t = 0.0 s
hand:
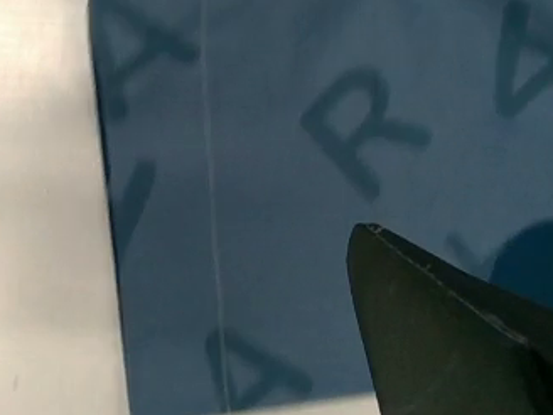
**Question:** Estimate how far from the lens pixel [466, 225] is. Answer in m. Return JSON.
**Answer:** {"result_m": 0.35}

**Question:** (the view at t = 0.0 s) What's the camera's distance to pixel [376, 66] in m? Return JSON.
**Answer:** {"result_m": 0.32}

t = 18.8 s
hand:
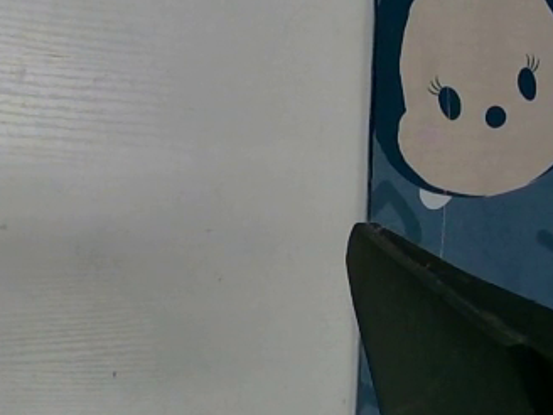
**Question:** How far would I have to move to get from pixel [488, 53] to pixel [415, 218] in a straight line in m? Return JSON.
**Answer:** {"result_m": 0.11}

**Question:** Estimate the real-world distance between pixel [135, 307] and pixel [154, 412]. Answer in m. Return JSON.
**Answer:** {"result_m": 0.06}

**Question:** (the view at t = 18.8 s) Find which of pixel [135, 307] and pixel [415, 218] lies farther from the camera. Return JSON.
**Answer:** {"result": "pixel [415, 218]"}

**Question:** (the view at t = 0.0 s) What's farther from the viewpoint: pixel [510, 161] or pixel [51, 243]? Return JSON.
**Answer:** {"result": "pixel [510, 161]"}

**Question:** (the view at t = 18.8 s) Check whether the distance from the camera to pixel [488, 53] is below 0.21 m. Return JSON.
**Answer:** {"result": false}

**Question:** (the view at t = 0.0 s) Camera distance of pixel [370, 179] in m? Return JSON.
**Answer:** {"result_m": 0.33}

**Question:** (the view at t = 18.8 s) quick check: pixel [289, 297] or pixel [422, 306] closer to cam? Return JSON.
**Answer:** {"result": "pixel [422, 306]"}

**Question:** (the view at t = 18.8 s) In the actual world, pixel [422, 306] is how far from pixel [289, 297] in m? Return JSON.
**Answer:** {"result_m": 0.25}

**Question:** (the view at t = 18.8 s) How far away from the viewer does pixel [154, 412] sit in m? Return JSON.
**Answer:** {"result_m": 0.34}

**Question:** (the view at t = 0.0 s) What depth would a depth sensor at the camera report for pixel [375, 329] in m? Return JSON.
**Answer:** {"result_m": 0.14}

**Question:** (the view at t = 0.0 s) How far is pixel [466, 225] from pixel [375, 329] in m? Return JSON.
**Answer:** {"result_m": 0.23}

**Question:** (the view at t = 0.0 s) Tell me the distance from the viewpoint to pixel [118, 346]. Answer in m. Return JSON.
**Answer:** {"result_m": 0.31}

